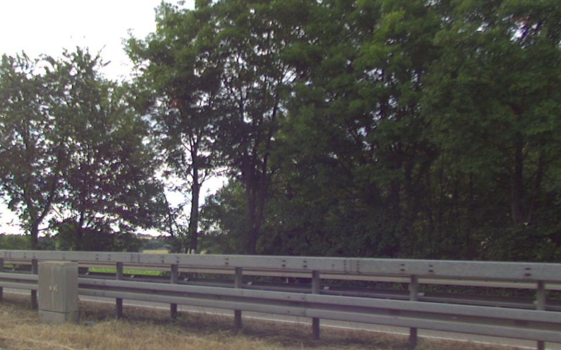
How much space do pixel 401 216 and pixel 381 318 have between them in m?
14.3

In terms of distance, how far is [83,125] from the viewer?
2860 cm

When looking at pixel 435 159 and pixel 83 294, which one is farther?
pixel 435 159

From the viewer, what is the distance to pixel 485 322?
6.89m

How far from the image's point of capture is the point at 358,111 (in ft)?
62.2

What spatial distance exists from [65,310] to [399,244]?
13589 mm

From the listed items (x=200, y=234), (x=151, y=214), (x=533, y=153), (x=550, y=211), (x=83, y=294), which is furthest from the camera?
(x=151, y=214)

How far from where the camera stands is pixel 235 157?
78.9ft

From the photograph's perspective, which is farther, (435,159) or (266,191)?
(266,191)

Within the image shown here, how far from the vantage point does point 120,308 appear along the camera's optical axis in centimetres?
1154

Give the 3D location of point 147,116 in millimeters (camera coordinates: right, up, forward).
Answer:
(-5473, 2395, 23902)

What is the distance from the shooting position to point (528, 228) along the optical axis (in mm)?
18857

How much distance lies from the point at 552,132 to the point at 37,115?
22.5m

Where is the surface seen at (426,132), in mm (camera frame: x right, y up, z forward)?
(4034, 1129, 18122)

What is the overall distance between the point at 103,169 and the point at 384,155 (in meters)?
21.6

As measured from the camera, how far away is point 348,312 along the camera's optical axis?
25.1ft

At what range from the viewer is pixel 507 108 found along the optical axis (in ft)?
56.2

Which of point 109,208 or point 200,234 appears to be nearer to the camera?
point 200,234

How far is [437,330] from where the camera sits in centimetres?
700

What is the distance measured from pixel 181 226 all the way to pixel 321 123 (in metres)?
12.2

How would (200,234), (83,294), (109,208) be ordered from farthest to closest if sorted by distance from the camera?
1. (109,208)
2. (200,234)
3. (83,294)

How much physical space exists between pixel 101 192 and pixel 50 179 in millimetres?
3116

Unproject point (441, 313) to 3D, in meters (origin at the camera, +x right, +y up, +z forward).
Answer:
(1.81, -1.57, 7.16)
